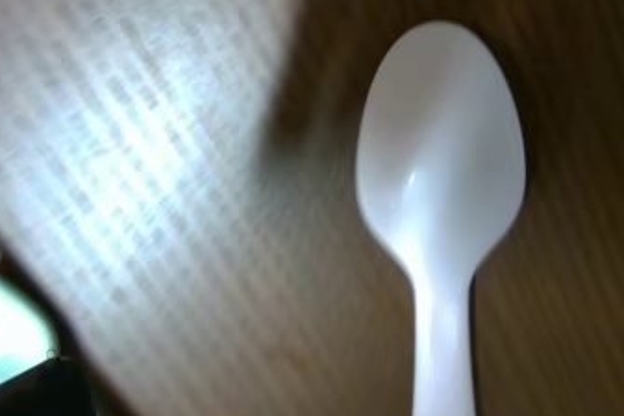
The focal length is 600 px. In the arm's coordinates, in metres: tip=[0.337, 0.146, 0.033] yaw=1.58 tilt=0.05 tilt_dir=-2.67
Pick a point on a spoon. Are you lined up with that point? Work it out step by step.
Spoon: at (441, 158)
Going straight down, the gripper lands at: (362, 250)
Offset right in the image ~ 0.016 m
Offset up in the image ~ 0.024 m
Image right, in the arm's axes = (cos(yaw), sin(yaw)) = (cos(1.58), sin(1.58)) = (-0.009, 1.000)
Image up, in the arm's axes = (-sin(yaw), cos(yaw)) = (-1.000, -0.009)
Move = offset right * image right + offset up * image up = 0.016 * (-0.009, 1.000) + 0.024 * (-1.000, -0.009) = (-0.024, 0.016) m
New position = tip + move = (0.337, 0.146) + (-0.024, 0.016) = (0.313, 0.162) m
Length of the move = sqrt((-0.024)**2 + 0.016**2) = 0.029 m
Lined up (within 0.02 m)? 0.029 >= 0.02, so no
